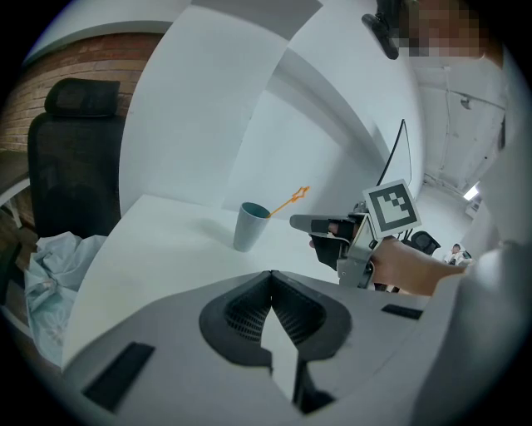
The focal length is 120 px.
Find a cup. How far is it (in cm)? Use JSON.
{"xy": [252, 220], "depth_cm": 27.4}
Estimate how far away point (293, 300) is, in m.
0.072
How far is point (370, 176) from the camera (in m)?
1.067
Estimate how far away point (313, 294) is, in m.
0.062
